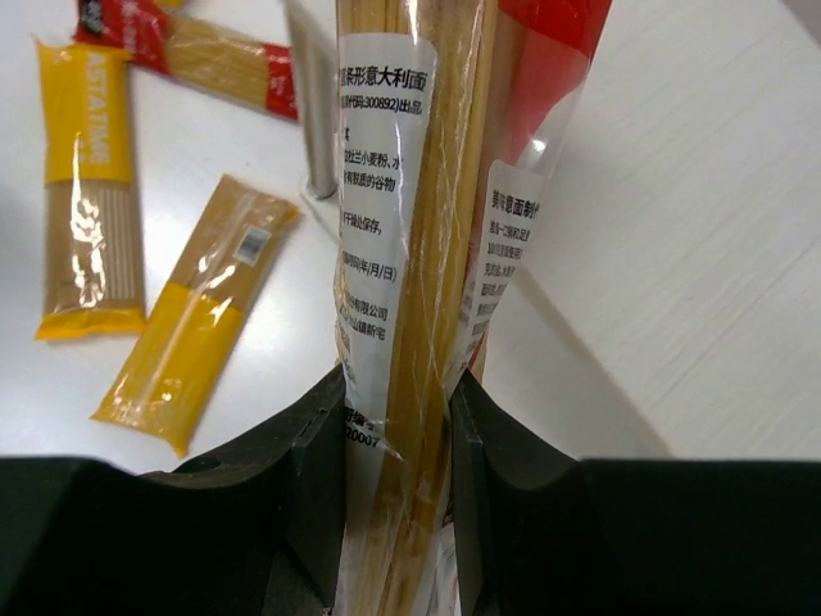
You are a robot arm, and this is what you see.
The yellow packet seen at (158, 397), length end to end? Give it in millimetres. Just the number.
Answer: 260
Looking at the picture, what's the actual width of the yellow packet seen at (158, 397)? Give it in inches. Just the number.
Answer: 3.2
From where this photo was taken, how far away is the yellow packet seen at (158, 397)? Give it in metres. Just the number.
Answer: 0.483
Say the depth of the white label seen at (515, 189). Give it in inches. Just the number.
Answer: 4.3
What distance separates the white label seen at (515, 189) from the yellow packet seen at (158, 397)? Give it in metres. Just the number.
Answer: 0.477
